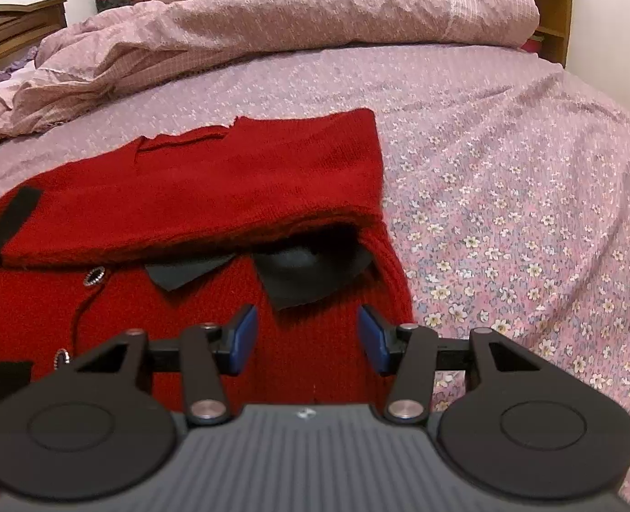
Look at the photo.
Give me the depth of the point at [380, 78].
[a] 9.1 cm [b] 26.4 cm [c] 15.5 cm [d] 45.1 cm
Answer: [d] 45.1 cm
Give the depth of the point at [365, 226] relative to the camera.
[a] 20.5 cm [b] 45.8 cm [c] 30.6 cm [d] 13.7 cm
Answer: [a] 20.5 cm
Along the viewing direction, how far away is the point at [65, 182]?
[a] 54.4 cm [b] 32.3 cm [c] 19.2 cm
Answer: [b] 32.3 cm
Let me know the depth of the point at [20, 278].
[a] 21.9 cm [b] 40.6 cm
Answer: [a] 21.9 cm
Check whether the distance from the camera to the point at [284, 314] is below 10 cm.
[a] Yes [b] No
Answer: [b] No
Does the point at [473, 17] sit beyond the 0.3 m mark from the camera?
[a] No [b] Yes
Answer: [b] Yes
